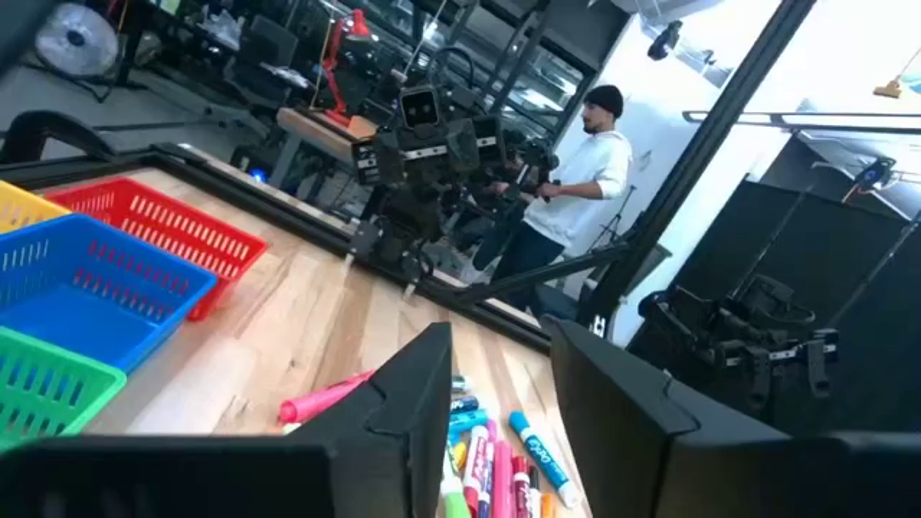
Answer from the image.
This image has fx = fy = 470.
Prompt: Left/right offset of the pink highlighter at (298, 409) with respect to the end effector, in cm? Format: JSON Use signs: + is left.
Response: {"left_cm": 13.7}

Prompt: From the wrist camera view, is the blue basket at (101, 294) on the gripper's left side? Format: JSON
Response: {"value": true}

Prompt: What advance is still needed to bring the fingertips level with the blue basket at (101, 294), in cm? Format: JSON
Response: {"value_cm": 23.5}

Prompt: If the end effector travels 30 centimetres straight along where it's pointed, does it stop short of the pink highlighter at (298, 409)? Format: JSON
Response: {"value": false}

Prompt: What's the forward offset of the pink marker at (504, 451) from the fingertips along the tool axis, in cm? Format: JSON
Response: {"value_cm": 26.4}

